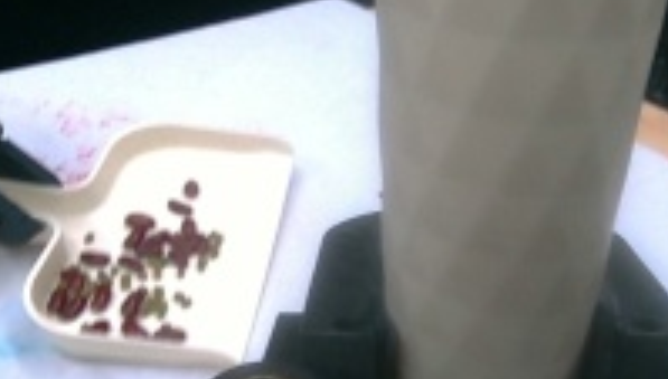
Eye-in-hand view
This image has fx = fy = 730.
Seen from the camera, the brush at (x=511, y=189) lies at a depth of 0.065 meters.
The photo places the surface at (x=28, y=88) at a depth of 0.575 meters.
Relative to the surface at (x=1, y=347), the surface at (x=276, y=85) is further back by 0.234 meters.
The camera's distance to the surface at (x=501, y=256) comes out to 0.068 meters.
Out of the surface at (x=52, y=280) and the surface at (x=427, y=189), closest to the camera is the surface at (x=427, y=189).
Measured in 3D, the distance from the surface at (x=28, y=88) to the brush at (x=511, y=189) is 0.569 meters.
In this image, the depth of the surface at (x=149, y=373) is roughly 0.329 meters.
